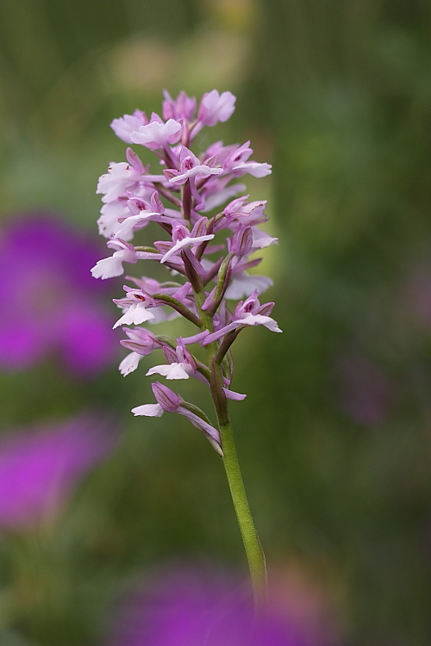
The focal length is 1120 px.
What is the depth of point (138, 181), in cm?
22.2
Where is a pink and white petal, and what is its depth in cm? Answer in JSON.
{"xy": [185, 244], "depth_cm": 19.6}
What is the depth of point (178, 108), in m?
0.234
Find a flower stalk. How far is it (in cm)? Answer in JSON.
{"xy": [195, 262], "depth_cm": 20.3}
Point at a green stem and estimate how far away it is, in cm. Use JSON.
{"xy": [237, 481], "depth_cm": 18.2}
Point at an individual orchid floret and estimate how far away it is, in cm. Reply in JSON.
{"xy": [180, 408], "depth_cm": 20.6}
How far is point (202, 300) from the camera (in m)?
0.201
